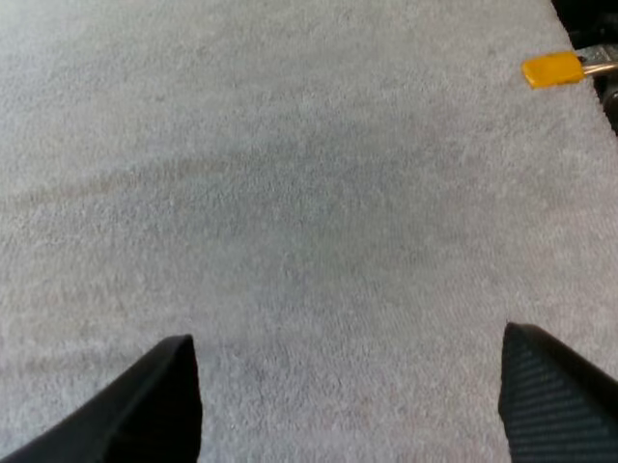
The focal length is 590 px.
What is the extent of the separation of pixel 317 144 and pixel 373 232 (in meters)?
0.086

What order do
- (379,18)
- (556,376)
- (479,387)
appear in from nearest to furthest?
1. (556,376)
2. (479,387)
3. (379,18)

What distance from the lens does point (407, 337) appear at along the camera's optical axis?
0.290m

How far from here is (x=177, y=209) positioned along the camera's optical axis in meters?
0.380

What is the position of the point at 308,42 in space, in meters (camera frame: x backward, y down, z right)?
(-0.453, -0.152, -0.006)

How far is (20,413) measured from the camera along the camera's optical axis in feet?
1.035

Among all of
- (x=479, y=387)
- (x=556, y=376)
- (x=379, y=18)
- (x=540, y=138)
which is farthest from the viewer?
(x=379, y=18)

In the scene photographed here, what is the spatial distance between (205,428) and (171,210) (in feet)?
0.497

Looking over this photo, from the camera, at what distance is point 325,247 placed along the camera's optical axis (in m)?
0.334

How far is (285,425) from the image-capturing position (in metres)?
0.277

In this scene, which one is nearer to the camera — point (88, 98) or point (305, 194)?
point (305, 194)

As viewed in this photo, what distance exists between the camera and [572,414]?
8.7 cm

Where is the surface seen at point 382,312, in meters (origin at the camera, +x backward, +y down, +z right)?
(-0.301, 0.037, 0.034)

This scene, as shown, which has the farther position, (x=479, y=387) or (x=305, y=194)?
(x=305, y=194)

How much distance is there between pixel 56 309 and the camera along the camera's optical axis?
1.160ft

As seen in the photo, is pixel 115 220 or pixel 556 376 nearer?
pixel 556 376

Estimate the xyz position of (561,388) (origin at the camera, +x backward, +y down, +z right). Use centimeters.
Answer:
(-9.1, 2.3, 3.8)

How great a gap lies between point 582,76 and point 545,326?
17.6 cm

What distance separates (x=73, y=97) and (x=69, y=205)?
0.126 meters

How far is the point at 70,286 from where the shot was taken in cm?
36.1

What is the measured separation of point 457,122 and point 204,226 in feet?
0.558

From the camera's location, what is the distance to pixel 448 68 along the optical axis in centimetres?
39.8

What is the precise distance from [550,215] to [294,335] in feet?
0.490
